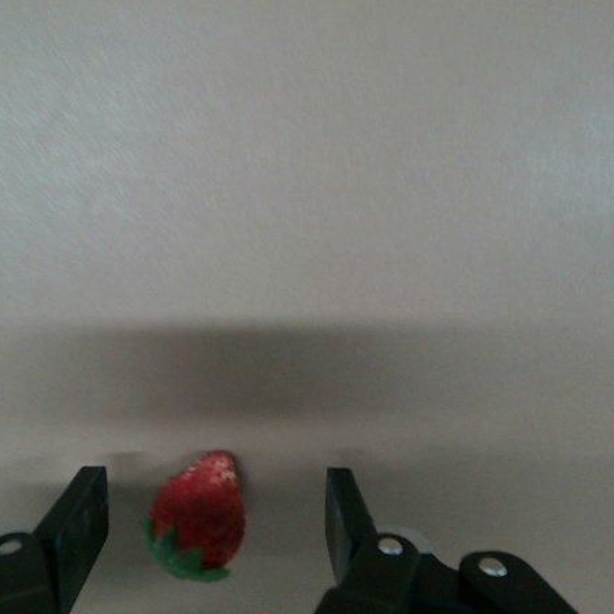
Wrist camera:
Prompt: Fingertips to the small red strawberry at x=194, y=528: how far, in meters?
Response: 0.013 meters.

